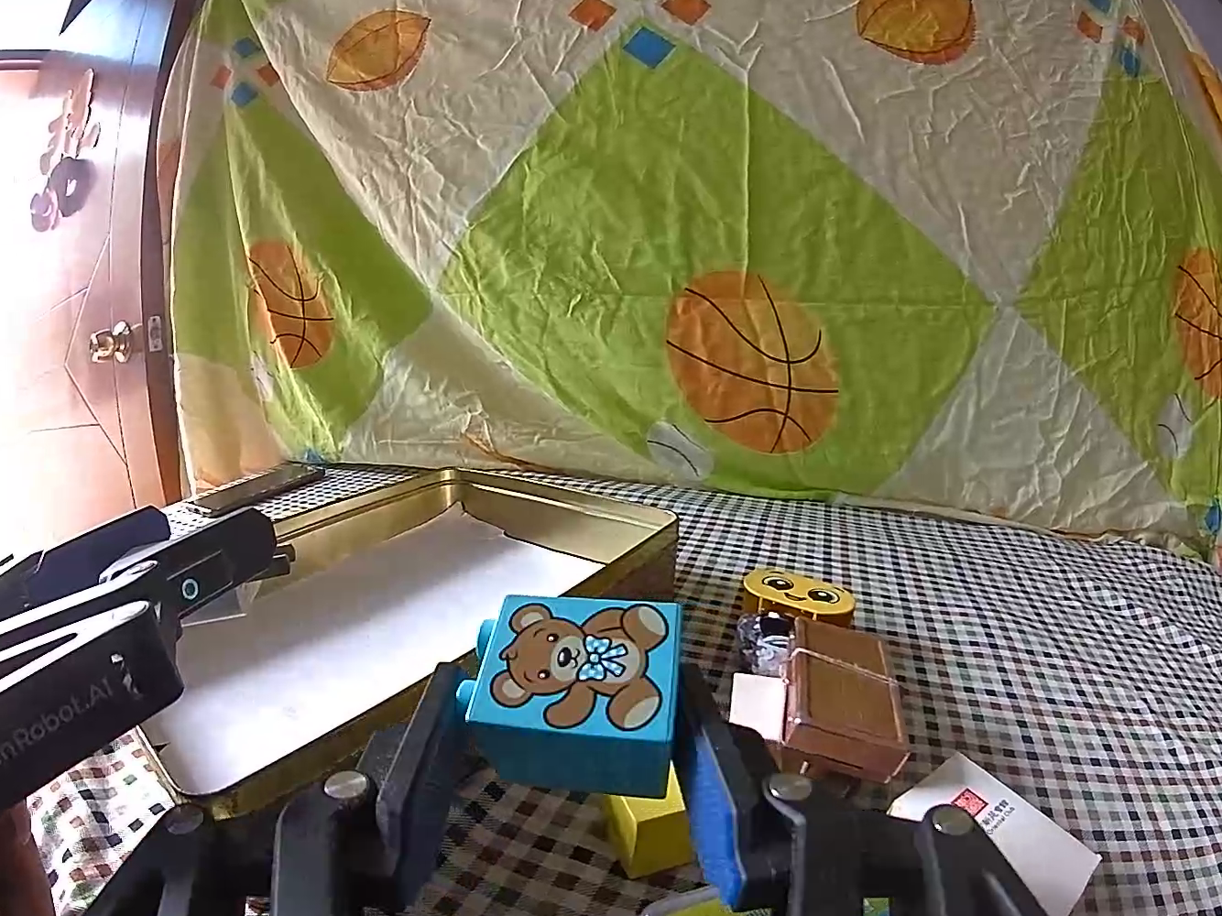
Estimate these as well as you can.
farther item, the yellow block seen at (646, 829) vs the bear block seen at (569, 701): the yellow block
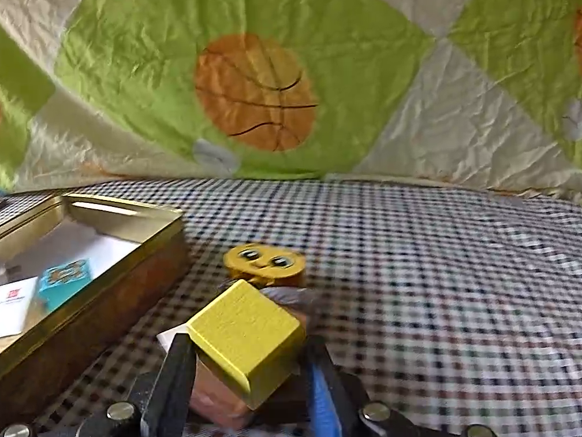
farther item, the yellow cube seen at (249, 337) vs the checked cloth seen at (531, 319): the checked cloth
